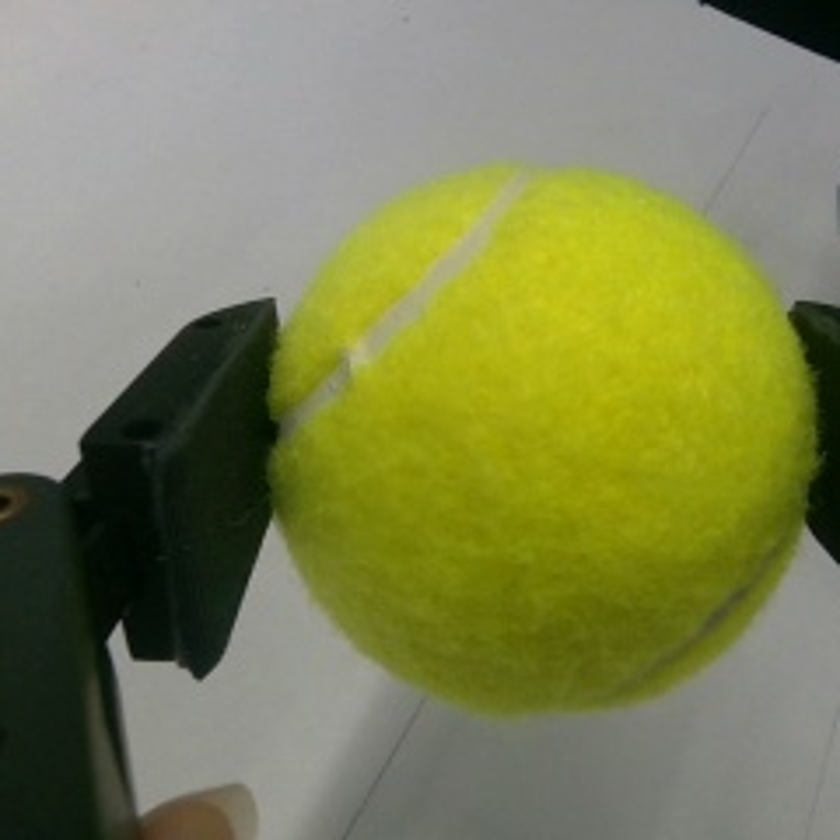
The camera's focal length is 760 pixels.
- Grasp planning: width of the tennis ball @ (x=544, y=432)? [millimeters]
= 65
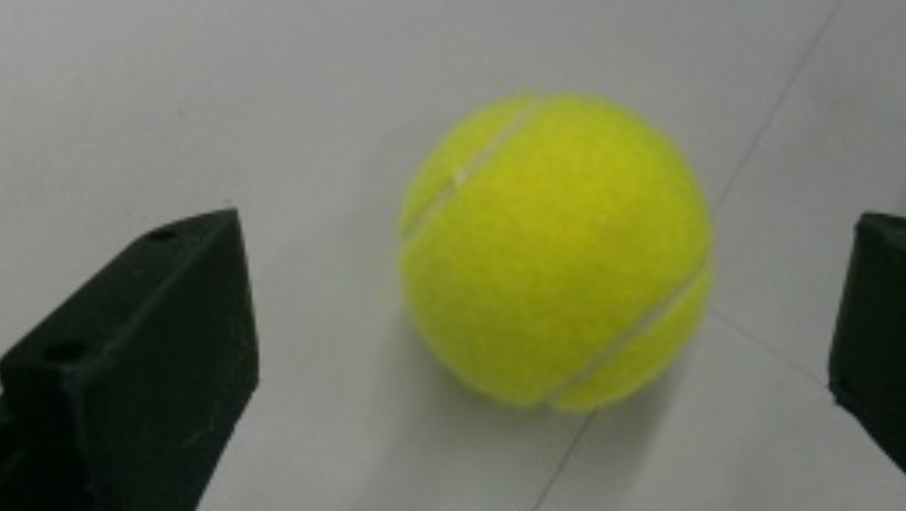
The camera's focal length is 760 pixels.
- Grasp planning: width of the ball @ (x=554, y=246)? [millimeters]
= 62
